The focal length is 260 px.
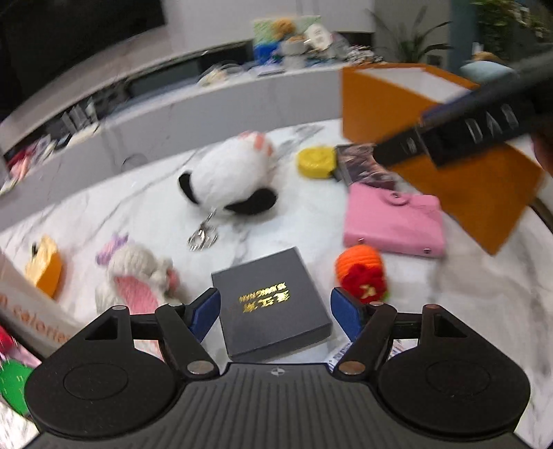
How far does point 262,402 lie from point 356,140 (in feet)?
1.256

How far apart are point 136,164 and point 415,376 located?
1423 mm

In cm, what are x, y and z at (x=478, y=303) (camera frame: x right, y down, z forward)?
(19.0, 6.9, 17.9)

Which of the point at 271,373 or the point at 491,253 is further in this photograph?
the point at 491,253

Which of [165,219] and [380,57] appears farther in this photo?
[380,57]

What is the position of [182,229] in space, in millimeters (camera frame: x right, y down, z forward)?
(-112, 0, 291)

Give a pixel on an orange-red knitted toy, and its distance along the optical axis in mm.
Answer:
(361, 271), 181 mm

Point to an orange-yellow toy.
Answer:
(45,266)

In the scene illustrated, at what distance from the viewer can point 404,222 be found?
0.760 feet

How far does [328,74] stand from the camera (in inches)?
44.74

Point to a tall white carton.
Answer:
(28, 311)

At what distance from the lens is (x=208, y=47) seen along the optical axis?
1.092 m

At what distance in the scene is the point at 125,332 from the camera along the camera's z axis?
71 millimetres

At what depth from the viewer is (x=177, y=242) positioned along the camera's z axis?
278mm

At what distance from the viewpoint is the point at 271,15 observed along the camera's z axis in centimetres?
103.6

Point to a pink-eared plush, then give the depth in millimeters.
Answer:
[138, 273], 162 millimeters

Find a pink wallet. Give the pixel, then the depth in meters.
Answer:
(394,223), 0.233 meters

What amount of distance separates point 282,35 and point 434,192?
1.272 meters

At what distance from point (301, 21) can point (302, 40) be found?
0.187 meters

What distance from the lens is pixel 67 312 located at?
0.221 m

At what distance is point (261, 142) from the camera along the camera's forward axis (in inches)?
11.39

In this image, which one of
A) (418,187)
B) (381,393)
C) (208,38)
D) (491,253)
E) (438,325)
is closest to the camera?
(381,393)

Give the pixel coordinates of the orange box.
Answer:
(467, 187)
